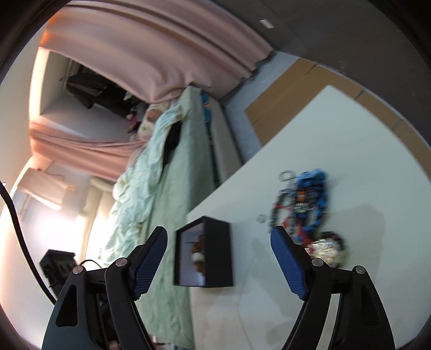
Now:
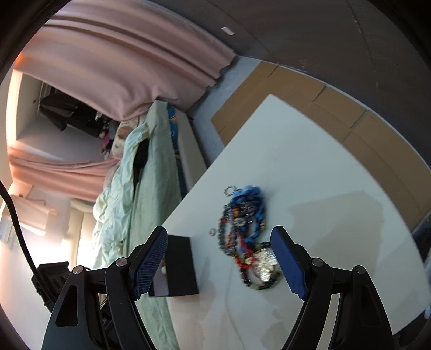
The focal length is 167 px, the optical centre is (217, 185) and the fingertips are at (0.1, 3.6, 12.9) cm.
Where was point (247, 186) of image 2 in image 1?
[316, 169]
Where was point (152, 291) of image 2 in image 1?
[178, 279]
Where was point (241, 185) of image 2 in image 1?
[303, 170]
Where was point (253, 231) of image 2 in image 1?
[313, 220]
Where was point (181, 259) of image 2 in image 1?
[220, 245]
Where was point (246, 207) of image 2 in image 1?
[310, 192]
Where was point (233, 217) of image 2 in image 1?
[295, 202]
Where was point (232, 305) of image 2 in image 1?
[267, 300]
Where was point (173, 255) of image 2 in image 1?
[211, 240]
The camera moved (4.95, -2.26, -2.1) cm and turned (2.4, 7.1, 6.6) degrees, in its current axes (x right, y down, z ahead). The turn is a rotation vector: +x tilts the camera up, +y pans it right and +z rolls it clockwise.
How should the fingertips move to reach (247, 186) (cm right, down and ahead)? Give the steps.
In image 1: (316, 169)
Lens distortion: too large to triangulate
Depth by eye ≈ 19.8 cm
Right of the camera = (x - centre x) * depth / focal length = (247 - 217) * 19.8 / 167 = 3.6 cm
Down from the camera = (y - centre y) * depth / focal length = (186 - 185) * 19.8 / 167 = 0.1 cm
Offset = (right, down, depth) - fingertips = (3.6, 0.1, 19.8) - (0.1, 3.6, 12.9) = (3.5, -3.5, 6.9) cm
Would closing now pinch that exact spot? no
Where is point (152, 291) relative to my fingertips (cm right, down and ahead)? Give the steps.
In image 1: (178, 279)
Lens distortion: too large to triangulate
Depth by eye ≈ 27.4 cm
Right of the camera ≈ -13.4 cm
Down from the camera ≈ 22.0 cm
Offset = (right, down, depth) - fingertips = (-13.4, 22.0, 27.4) - (0.1, 3.6, 12.9) = (-13.5, 18.4, 14.5) cm
Would closing now pinch that exact spot? no
